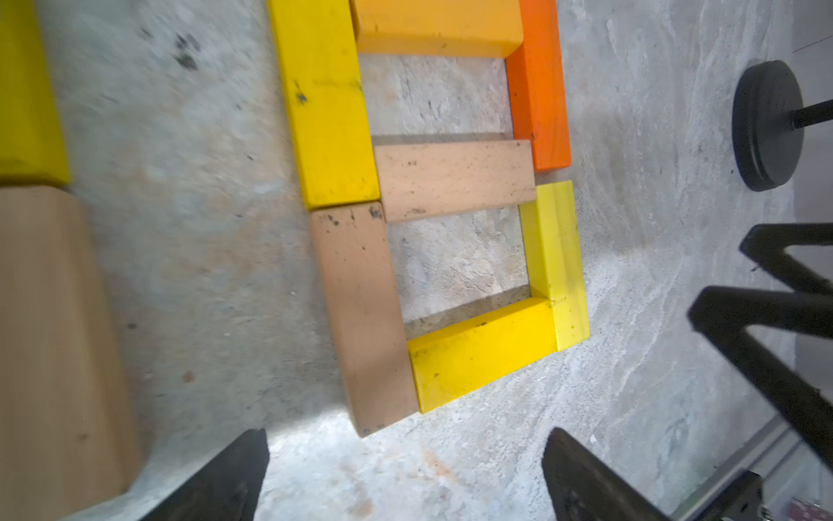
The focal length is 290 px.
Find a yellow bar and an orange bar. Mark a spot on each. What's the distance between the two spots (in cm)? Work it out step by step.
Yellow bar: pixel (310, 26), depth ≈ 11.0 cm
Orange bar: pixel (533, 64), depth ≈ 15.4 cm
Difference across the image ≈ 10.5 cm
Depth difference = 15.4 − 11.0 = 4.4 cm
Straight-line distance = √(difference across the image² + depth difference²) = √(10.5² + 4.4²) = 11.4 cm
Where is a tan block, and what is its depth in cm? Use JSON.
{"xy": [437, 178], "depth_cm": 13.0}
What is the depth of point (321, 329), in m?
0.12
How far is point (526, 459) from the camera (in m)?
0.17
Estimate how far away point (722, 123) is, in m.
0.27
